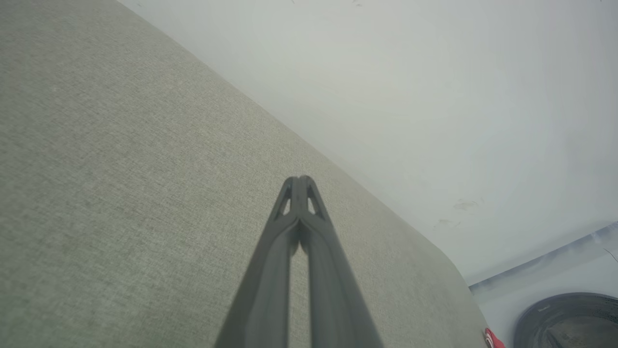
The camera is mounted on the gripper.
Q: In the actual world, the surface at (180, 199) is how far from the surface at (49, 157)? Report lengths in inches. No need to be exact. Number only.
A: 3
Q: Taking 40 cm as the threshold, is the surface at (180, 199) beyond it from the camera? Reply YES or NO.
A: NO
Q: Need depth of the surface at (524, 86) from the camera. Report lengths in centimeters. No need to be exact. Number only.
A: 60
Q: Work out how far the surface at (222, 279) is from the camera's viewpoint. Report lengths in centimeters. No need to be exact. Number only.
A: 18
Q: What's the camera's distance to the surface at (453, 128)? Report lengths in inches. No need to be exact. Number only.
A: 26
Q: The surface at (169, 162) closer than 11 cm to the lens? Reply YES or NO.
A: NO
